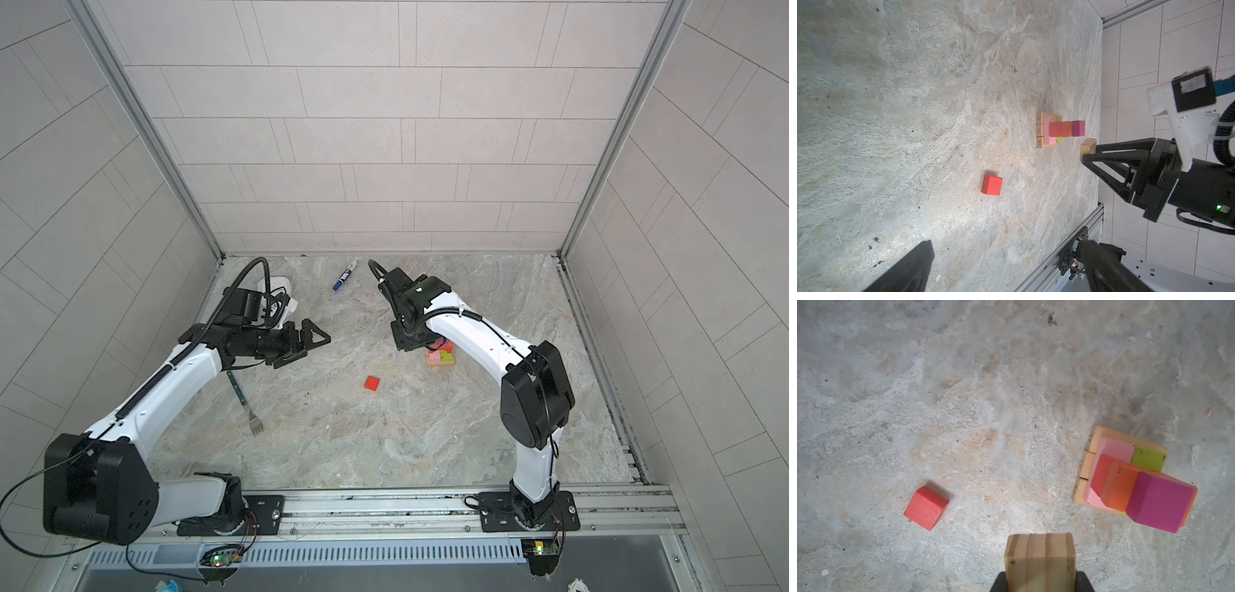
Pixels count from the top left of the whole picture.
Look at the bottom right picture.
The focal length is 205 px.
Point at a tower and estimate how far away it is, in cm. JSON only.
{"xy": [1134, 478], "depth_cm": 14.2}
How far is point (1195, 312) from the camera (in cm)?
19.1
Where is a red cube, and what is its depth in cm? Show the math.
Pixel: (926, 507)
Opposite edges: (911, 499), (940, 516)
Size in the image = √((940 - 911)² + (516 - 499)²) = 34 px
True size ≈ 3.2 cm
Depth = focal length × true size / size in the image = 205 × 3.2 / 34 = 19.3 cm
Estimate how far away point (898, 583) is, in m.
0.237
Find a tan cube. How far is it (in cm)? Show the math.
Pixel: (1041, 555)
Opposite edges: (1006, 574), (1075, 573)
Size in the image = √((1075 - 1006)² + (574 - 573)²) = 69 px
True size ≈ 2.8 cm
Depth = focal length × true size / size in the image = 205 × 2.8 / 69 = 8.3 cm
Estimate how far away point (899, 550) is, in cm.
22.9
